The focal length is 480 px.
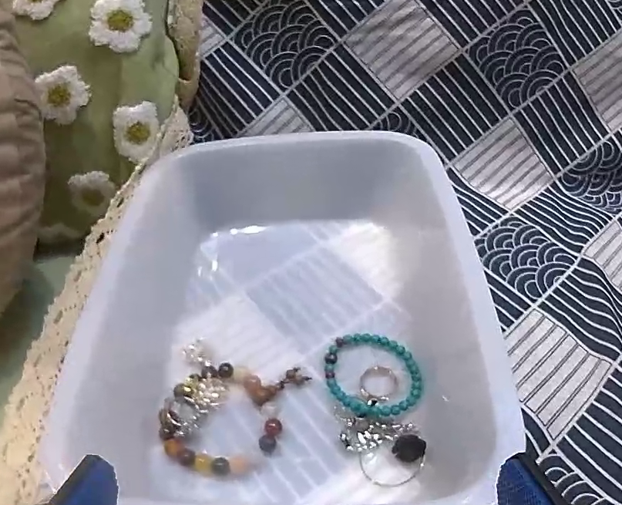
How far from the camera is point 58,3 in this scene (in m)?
0.279

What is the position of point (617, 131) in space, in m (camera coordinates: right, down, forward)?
(0.289, -0.127, 0.376)

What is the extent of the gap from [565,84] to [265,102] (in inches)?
10.75

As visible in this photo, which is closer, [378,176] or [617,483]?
[617,483]

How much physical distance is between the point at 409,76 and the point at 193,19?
0.189 metres

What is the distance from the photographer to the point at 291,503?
0.725ft

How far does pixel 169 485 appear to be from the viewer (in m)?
0.228

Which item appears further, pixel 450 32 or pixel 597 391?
pixel 450 32

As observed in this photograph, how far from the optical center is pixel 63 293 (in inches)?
11.57

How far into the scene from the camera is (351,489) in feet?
0.740

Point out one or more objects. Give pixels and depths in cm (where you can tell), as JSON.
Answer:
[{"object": "brown mixed-bead bracelet", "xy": [218, 422]}, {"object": "dark charm", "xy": [410, 449], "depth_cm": 23.3}, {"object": "white plastic tray", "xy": [302, 153], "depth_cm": 36.0}, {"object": "turquoise bead bracelet", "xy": [374, 374]}]

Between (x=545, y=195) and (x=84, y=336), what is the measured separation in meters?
0.391

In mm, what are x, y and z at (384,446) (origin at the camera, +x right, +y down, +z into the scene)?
(40, 104, 241)

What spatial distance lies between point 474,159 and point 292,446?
304mm

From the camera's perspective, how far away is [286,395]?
270 mm

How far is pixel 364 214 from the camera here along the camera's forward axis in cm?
38.1

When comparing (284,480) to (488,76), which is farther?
(488,76)

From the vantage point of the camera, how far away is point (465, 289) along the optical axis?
0.768ft
